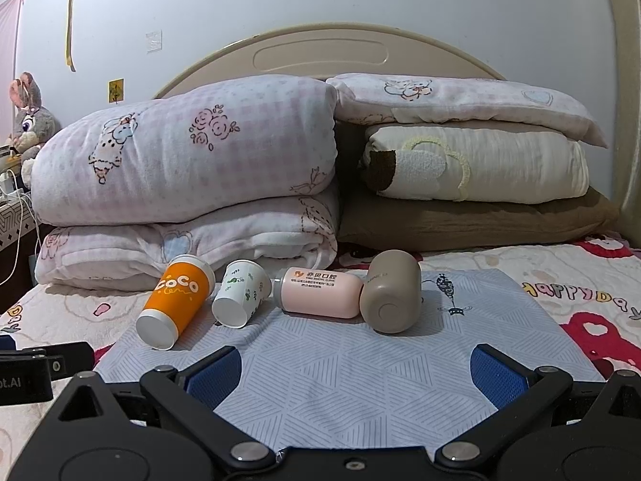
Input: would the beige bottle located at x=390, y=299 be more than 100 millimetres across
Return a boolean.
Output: false
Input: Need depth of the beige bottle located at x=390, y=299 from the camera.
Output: Approximately 41.0 centimetres.
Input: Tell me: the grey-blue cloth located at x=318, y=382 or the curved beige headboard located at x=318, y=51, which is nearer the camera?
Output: The grey-blue cloth is the nearer one.
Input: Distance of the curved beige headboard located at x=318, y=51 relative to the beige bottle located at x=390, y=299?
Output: Straight line: 84.7 centimetres.
